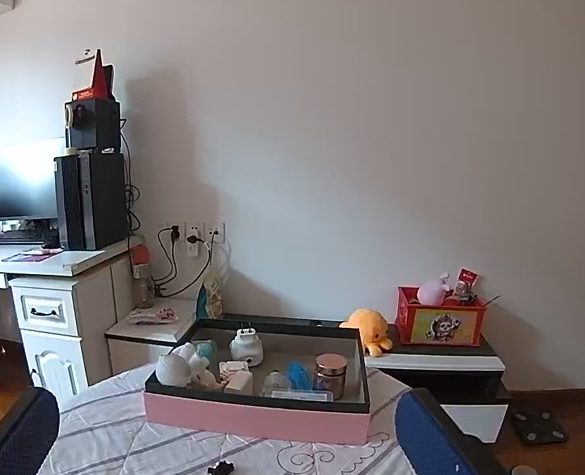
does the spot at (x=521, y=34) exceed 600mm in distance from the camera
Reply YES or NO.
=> YES
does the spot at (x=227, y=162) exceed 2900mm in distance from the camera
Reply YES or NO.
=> NO
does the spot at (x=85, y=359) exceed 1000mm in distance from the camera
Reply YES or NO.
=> YES
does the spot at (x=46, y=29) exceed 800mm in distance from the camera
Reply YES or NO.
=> YES
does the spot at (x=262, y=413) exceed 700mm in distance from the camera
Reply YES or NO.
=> NO
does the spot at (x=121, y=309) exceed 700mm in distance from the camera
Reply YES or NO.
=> YES
